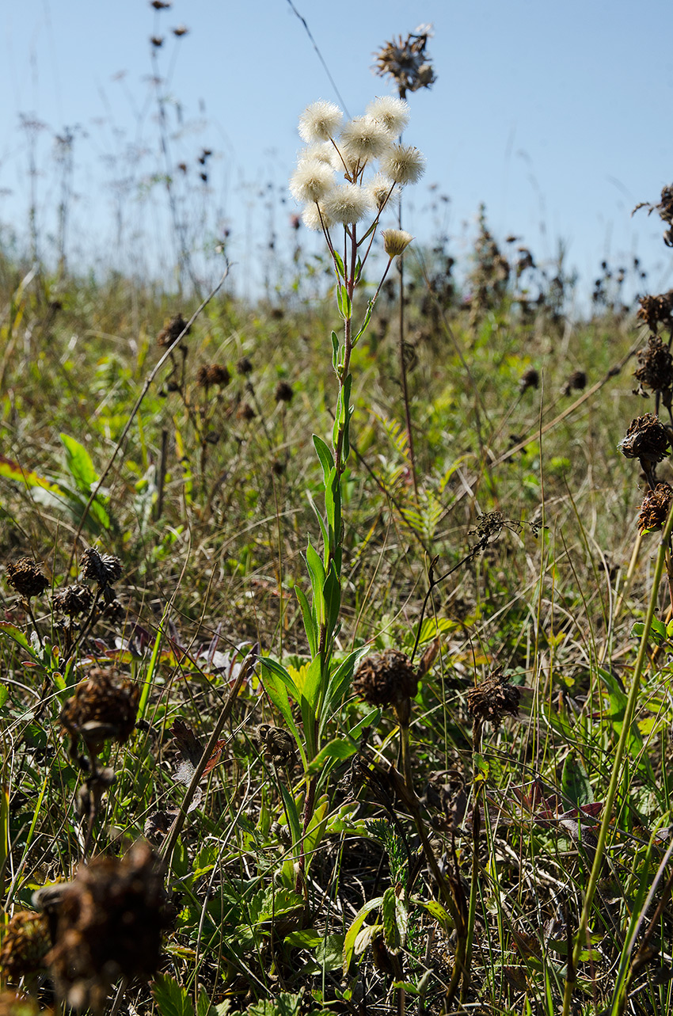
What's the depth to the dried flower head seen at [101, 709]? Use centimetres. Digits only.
27.7
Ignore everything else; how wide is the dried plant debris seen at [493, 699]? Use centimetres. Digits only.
2.1
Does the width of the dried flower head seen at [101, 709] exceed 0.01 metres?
Yes.
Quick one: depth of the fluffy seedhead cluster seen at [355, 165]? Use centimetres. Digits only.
41.7
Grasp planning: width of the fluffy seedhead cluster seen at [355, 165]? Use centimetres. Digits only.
6.0
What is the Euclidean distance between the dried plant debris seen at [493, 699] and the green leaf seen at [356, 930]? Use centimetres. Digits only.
11.5
